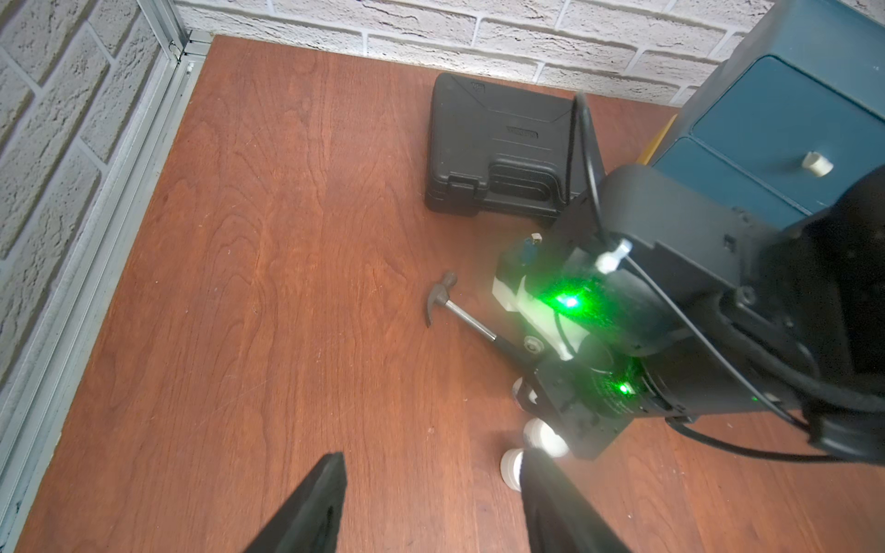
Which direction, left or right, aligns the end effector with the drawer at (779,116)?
The side of the gripper that the drawer at (779,116) is on is the right.
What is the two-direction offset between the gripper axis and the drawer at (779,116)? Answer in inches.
In gripper coordinates, pointing the fingers straight at the drawer at (779,116) calls for a shift of 11.4 inches right and 3.5 inches up.
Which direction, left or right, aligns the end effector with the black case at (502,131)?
The side of the gripper that the black case at (502,131) is on is the right.
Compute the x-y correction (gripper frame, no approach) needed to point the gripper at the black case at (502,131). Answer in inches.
In the tool frame, pointing the fingers straight at the black case at (502,131) calls for a shift of 3.4 inches right and 2.8 inches up.
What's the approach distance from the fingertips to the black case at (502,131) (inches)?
Measured along the approach axis, the fingertips are short of the black case at (502,131) by 14.7 inches.
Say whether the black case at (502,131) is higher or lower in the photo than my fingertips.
The black case at (502,131) is higher in the photo.
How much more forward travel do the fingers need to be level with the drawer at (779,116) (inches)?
The approach depth from the fingertips to the drawer at (779,116) is about 9.0 inches.
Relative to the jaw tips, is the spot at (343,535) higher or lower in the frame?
The spot at (343,535) is lower in the frame.
